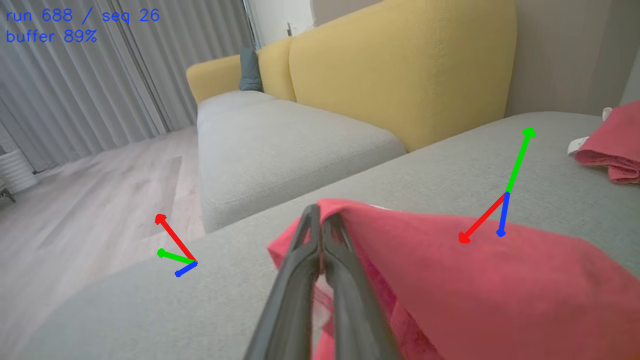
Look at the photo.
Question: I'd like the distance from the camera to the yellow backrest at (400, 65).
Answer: 64.8cm.

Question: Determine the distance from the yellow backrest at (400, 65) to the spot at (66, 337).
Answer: 81.6cm.

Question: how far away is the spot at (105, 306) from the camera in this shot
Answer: 29.1cm.

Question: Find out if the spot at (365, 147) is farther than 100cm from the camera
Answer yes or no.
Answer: No.

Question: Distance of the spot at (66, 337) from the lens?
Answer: 26.2cm.

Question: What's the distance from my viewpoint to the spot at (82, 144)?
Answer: 291.1cm.

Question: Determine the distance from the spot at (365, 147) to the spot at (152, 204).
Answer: 133.8cm.

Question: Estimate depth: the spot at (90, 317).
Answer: 28.1cm.

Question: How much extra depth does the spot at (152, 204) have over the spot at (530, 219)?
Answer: 113.3cm.

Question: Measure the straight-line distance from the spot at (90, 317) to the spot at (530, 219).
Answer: 52.5cm.

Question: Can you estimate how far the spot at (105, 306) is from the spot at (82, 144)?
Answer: 382.6cm.

